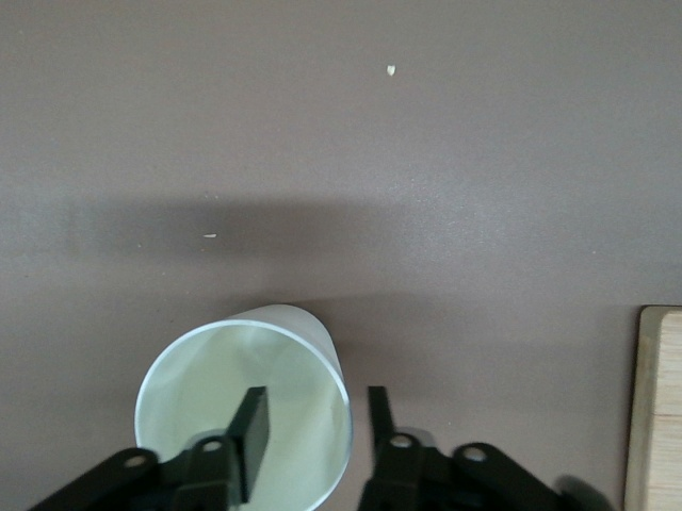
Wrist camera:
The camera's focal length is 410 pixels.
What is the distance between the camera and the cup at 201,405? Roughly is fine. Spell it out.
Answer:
Seven inches.
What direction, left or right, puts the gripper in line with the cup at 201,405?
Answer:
Left.
